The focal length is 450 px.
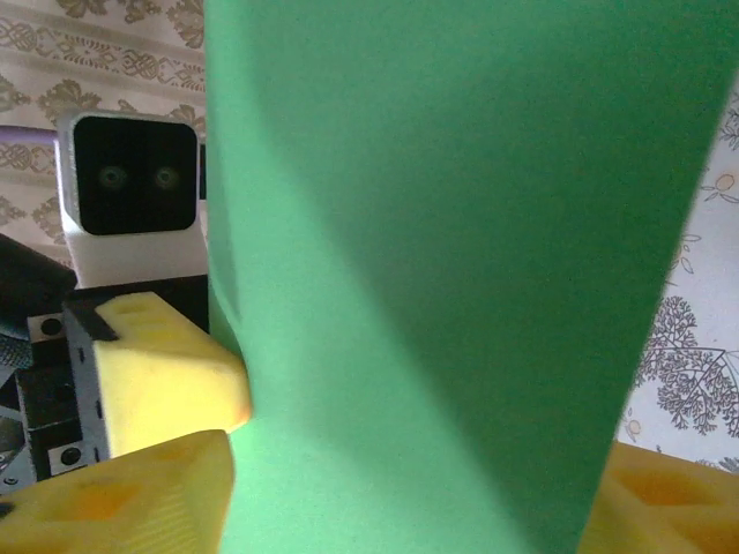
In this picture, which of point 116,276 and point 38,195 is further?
point 38,195

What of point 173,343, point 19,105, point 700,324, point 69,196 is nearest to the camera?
point 173,343

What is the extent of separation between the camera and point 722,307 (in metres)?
0.22

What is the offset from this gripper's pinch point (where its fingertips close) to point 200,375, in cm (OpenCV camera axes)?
(-4.3, -1.2, 1.5)

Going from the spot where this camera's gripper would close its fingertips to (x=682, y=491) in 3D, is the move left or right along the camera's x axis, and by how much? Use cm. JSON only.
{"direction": "right", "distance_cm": 4.5}

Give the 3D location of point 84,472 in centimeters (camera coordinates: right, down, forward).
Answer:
(-4.6, 3.2, 7.2)

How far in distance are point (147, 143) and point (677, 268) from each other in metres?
0.26

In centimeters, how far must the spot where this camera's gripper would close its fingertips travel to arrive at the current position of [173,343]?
6.0

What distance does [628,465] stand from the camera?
0.07m

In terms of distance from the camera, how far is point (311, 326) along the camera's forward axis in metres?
0.08

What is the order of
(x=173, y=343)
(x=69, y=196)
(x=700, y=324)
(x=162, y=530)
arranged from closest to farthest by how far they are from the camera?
(x=162, y=530) → (x=173, y=343) → (x=69, y=196) → (x=700, y=324)

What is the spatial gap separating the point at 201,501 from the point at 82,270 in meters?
0.12

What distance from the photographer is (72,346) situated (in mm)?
132

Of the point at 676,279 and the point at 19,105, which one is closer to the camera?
the point at 676,279

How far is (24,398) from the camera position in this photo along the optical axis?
144mm

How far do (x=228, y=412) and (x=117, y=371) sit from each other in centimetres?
2.9

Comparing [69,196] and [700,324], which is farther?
[700,324]

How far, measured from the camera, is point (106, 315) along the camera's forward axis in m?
0.13

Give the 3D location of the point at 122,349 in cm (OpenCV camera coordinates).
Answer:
(-6.2, 1.8, 11.0)

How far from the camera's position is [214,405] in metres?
0.11

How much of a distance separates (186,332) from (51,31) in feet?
2.06

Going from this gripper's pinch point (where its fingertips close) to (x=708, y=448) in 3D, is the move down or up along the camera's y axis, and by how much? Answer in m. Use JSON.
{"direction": "down", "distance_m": 0.049}

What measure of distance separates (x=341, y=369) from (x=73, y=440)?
0.13m

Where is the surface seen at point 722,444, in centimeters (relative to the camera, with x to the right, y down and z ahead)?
(16.7, 8.1, 21.3)

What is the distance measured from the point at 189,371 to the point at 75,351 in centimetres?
4.7

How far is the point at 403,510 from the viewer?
8.0 centimetres

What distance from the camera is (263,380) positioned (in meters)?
0.10
